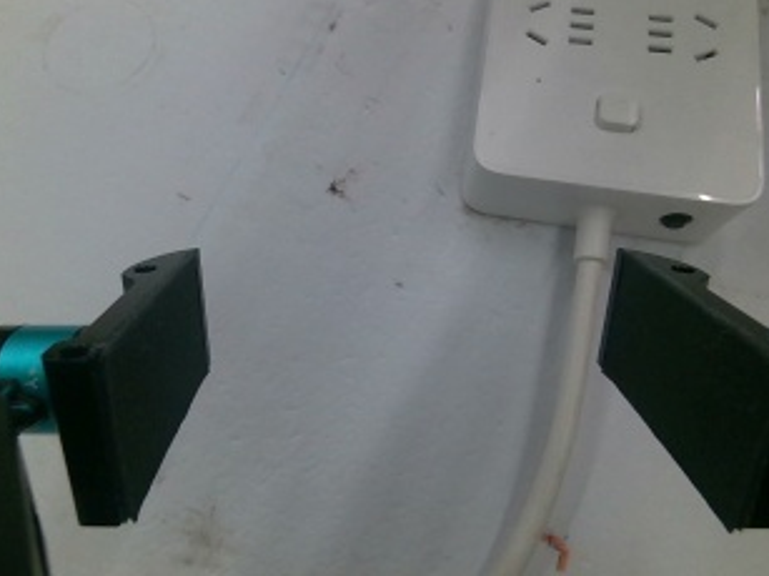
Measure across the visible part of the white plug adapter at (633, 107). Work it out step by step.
True span ≈ 8.6 cm
Edges: (479, 107), (757, 107)
Apparent span = 757 − 479 = 278 px
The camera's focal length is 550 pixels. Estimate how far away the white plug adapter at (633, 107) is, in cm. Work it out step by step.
Distance from the camera = focal length × true span ÷ apparent span = 550 × 8.6 ÷ 278 = 17.0 cm
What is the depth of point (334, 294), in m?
0.19
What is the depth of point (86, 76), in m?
0.23
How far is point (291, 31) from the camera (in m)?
0.23
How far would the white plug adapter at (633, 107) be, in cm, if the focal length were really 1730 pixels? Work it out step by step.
Distance from the camera = focal length × true span ÷ apparent span = 1730 × 8.6 ÷ 278 = 53.5 cm
